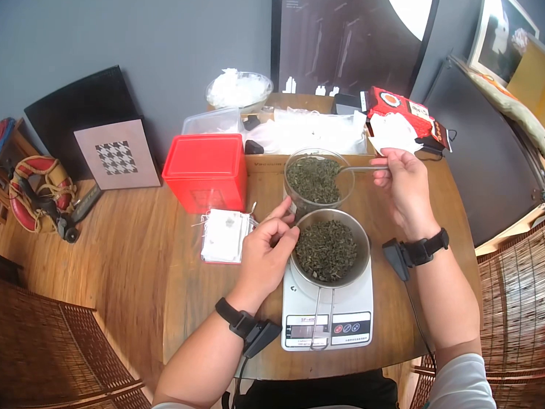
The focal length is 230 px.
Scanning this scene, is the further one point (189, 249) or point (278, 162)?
point (278, 162)

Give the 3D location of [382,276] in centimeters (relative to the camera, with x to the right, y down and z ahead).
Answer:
(20.5, 13.5, 37.3)

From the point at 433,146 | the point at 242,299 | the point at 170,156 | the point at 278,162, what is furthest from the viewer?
the point at 433,146

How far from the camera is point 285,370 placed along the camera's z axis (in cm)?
29.3

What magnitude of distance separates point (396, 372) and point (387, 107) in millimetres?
1170

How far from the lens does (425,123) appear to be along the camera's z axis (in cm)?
42.9

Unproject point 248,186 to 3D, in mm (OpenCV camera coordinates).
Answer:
(-48, -37, 459)

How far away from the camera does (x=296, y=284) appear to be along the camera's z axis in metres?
0.34

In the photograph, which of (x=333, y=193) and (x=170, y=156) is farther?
(x=333, y=193)

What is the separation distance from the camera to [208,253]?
1.211 feet

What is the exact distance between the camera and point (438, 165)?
0.50m

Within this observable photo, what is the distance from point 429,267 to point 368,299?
0.12 metres

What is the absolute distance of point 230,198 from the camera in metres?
0.37

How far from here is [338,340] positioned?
0.31m

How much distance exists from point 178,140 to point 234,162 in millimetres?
116

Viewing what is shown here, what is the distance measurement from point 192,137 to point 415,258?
0.40 meters

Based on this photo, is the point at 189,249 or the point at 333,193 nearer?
the point at 189,249

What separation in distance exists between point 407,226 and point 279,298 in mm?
236

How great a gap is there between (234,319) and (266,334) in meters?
0.06

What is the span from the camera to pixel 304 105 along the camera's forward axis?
1.901 ft

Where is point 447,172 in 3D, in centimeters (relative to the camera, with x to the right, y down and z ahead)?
(49.0, -8.9, 48.7)

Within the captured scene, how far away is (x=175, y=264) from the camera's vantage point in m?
0.38

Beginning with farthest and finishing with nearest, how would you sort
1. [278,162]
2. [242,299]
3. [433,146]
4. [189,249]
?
[433,146], [278,162], [189,249], [242,299]
